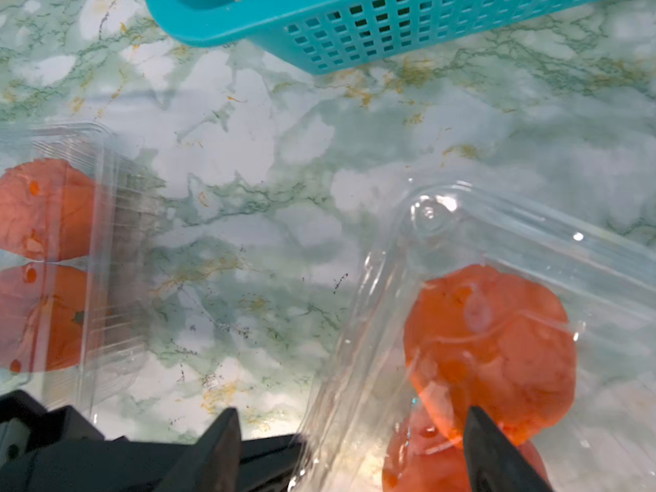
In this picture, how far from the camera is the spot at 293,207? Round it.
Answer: 0.24 meters
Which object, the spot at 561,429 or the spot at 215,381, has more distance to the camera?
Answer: The spot at 215,381
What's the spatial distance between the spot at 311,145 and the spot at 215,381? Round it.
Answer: 0.17 meters
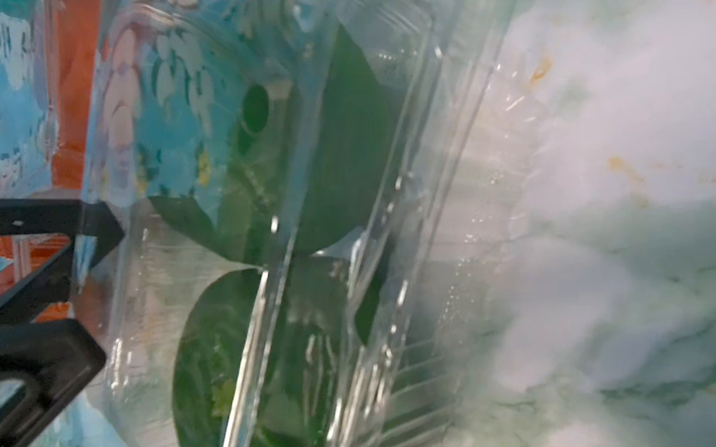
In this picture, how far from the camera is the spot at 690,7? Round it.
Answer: 0.10 meters
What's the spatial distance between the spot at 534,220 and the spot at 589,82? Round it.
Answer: 0.03 meters
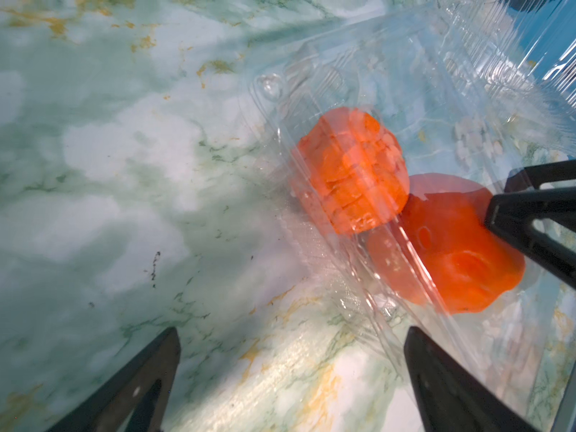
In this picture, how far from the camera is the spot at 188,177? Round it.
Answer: 0.13 meters
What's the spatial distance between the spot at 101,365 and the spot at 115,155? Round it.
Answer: 0.09 meters
